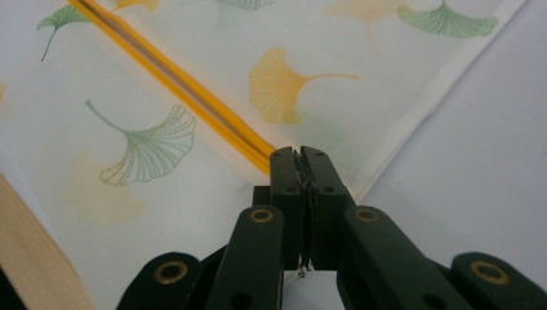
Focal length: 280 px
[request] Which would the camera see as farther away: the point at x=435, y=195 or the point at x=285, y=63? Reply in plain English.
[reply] It's the point at x=285, y=63.
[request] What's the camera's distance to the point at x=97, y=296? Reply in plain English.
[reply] About 10.7 centimetres.
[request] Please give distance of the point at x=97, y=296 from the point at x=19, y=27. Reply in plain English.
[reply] Looks like 20.5 centimetres.
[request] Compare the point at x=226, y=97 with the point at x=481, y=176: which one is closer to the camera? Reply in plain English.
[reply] It looks like the point at x=481, y=176 is nearer.
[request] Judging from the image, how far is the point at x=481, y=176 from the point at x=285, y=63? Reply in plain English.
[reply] 11.4 centimetres
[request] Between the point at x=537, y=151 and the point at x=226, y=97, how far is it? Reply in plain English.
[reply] Best guess: 15.6 centimetres.
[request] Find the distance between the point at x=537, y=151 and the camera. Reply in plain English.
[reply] 13.2 centimetres or so.
